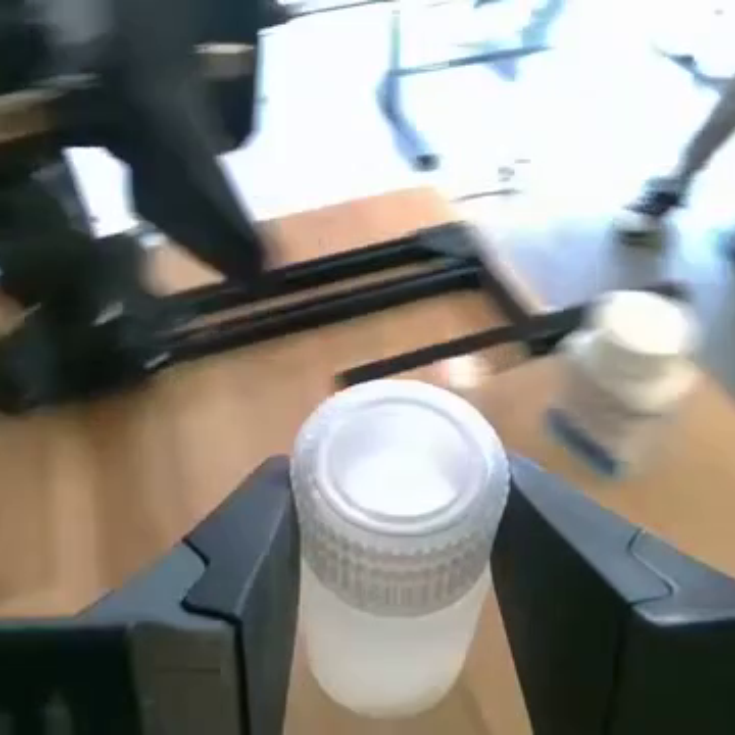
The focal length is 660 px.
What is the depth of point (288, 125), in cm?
249.8
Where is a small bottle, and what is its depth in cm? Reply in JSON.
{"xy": [397, 458], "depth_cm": 9.3}
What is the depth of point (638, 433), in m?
0.284
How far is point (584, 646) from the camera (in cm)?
6.9
